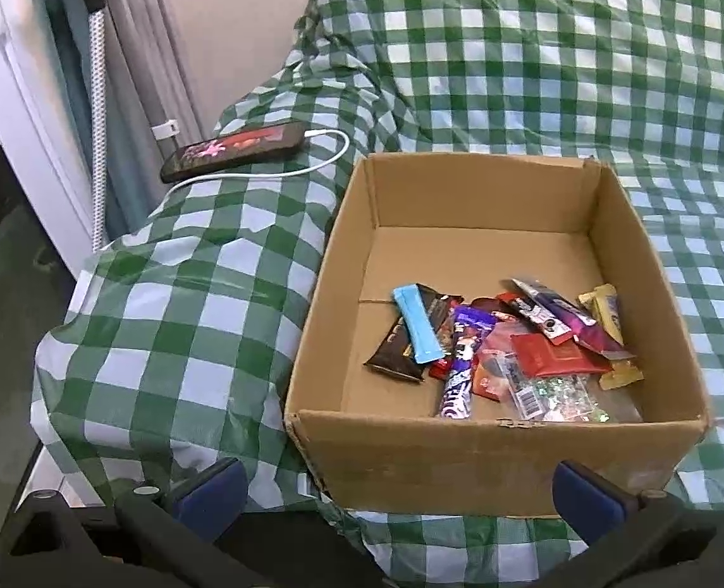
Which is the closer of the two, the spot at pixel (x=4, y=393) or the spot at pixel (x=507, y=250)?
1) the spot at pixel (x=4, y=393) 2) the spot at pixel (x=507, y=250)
2
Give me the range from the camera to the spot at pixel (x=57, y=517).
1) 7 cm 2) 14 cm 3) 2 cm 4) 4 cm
1
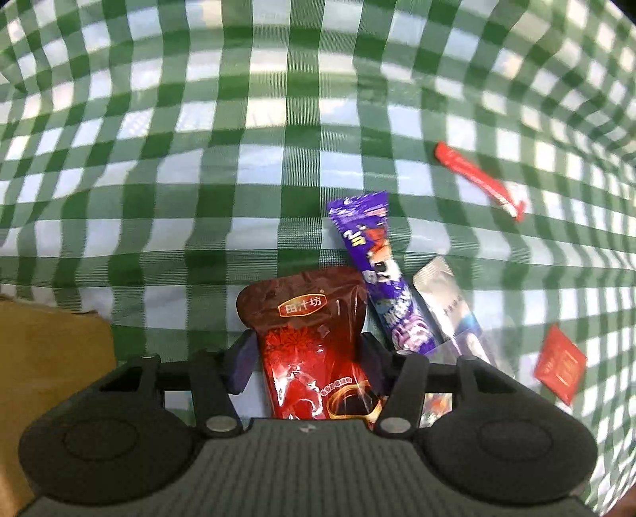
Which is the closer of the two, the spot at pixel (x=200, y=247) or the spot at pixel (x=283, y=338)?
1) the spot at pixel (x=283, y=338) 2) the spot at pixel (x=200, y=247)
1
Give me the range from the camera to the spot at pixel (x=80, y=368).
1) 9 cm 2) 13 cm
2
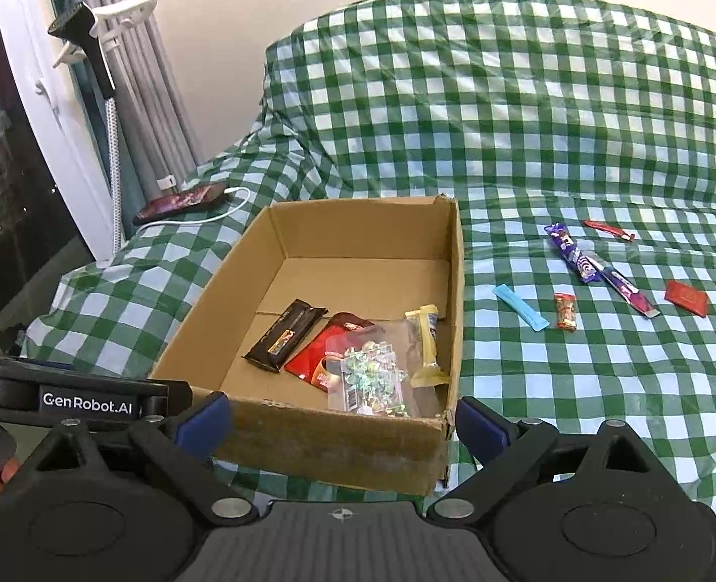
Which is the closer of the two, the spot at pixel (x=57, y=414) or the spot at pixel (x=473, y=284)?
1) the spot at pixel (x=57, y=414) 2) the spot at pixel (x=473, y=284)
1
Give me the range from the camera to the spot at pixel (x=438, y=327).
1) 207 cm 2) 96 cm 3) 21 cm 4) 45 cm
4
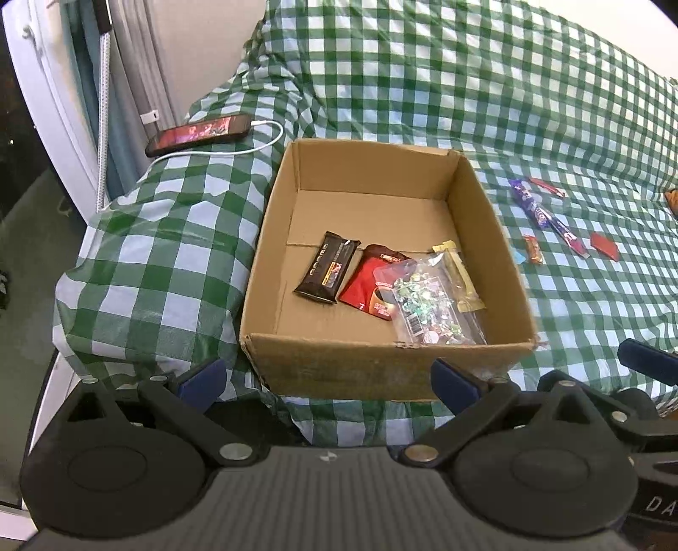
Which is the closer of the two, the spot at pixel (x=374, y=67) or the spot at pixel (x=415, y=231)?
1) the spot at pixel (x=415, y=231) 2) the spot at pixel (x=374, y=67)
1
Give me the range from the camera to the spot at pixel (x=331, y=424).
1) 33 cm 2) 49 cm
1
